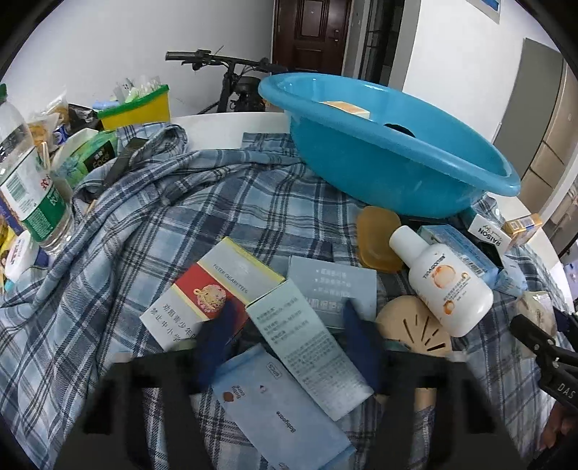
Who is nearer to the camera, the spot at [368, 168] or the long pale blue box seen at [311, 344]? The long pale blue box seen at [311, 344]
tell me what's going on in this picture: a dark gripper is reaching over a cluttered, cloth-covered table with assorted packages and containers spread around on it.
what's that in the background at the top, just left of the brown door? it's part of a bicycle, with its handlebars showing.
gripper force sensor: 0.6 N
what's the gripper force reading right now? the gripper force is reading 0.6 N.
Which is closest to the camera between the spot at [453, 236] and the spot at [312, 364]? The spot at [312, 364]
From the camera's point of view, is the spot at [111, 189] more than 10cm away? Yes or no? Yes
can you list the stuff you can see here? there's a big blue tub, a plaid cloth, a white bottle, a clear bottle, some small boxes and packets, and a dark gripper.
